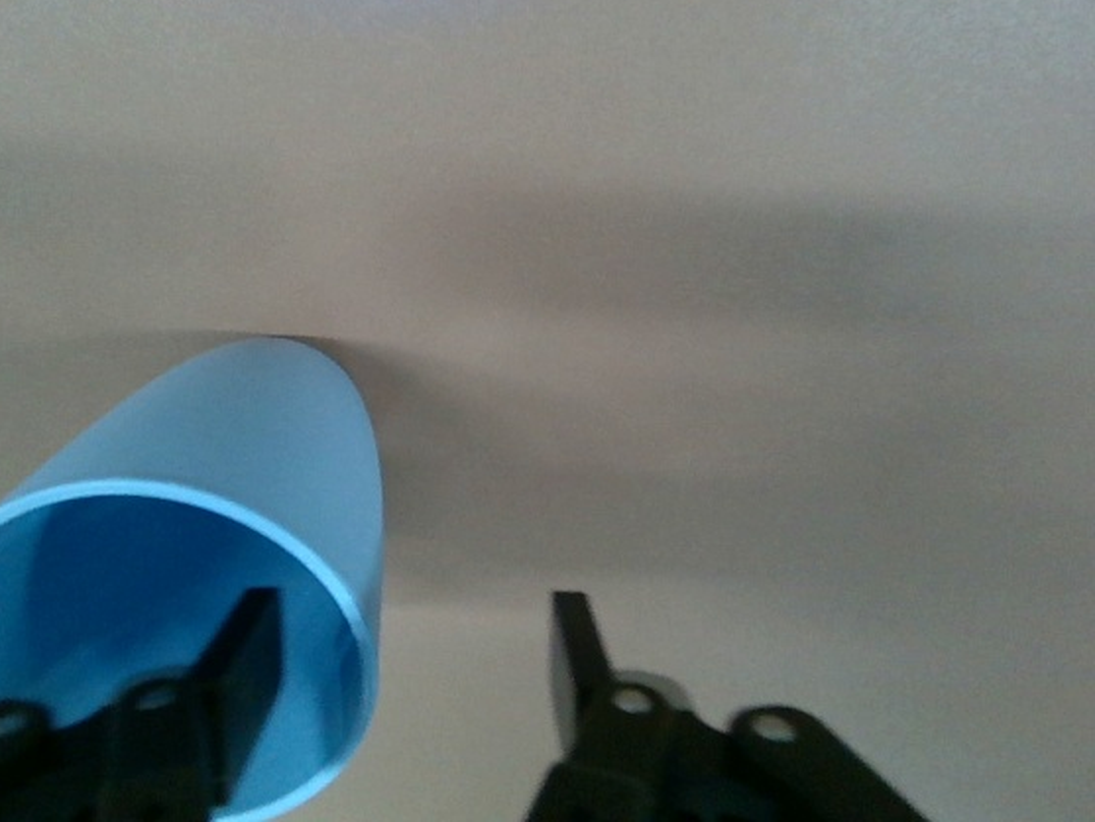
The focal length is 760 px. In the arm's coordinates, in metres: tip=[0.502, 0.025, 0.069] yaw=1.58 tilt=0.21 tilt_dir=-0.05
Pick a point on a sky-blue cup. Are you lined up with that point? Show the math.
Sky-blue cup: at (227, 478)
Where the gripper would land: (435, 469)
Error right in the image ≈ -0.030 m
Error up in the image ≈ 0.047 m
Image right, in the arm's axes = (cos(yaw), sin(yaw)) = (cos(1.58), sin(1.58)) = (-0.009, 1.000)
Image up, in the arm's axes = (-sin(yaw), cos(yaw)) = (-1.000, -0.009)
Move = error right × image right + error up × image up = -0.030 × (-0.009, 1.000) + 0.047 × (-1.000, -0.009) = (-0.047, -0.030) m
Target = tip + move = (0.502, 0.025) + (-0.047, -0.030) = (0.455, -0.005) m
Distance to move = √((-0.047)² + (-0.030)²) = 0.056 m
Lined up (within 0.02 m)? 0.056 ≥ 0.02, so no
